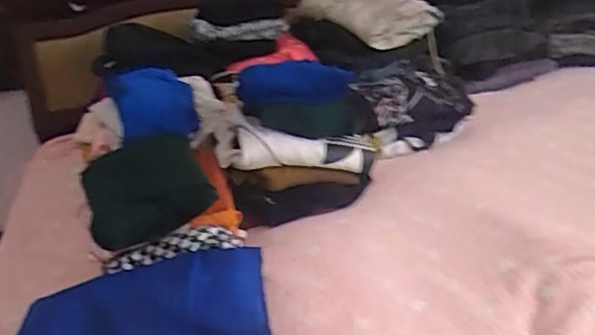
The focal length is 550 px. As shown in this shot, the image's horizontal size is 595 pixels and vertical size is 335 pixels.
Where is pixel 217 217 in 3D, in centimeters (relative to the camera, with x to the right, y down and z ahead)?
(-13.0, 8.1, 90.4)

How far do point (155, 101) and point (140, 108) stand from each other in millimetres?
35

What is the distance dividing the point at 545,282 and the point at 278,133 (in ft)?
1.549

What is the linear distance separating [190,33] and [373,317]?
0.852 m

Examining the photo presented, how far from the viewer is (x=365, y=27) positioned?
3.980 feet

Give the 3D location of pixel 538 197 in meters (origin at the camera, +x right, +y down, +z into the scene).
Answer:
(0.407, 0.050, 0.929)

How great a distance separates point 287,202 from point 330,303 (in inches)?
9.27

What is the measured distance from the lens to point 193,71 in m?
1.224

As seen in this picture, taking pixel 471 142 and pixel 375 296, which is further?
pixel 471 142

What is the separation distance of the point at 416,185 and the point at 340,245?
0.197m

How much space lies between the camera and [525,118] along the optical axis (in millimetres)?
1196

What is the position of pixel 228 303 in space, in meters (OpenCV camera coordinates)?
(-0.089, 0.175, 0.716)

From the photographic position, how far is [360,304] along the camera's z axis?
77.9 cm

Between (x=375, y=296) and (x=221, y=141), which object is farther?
(x=221, y=141)

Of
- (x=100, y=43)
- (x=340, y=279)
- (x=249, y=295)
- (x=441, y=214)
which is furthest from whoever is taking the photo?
(x=100, y=43)

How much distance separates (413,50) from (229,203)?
2.071 ft

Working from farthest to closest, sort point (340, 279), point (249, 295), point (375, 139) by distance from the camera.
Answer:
point (375, 139) > point (340, 279) > point (249, 295)

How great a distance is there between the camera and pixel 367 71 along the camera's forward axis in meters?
1.293

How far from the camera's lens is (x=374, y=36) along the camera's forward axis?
121.9cm

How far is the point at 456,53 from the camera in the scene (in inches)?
53.04

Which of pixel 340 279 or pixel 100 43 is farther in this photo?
pixel 100 43

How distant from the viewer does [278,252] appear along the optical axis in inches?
35.04

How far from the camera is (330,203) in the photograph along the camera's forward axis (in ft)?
3.232
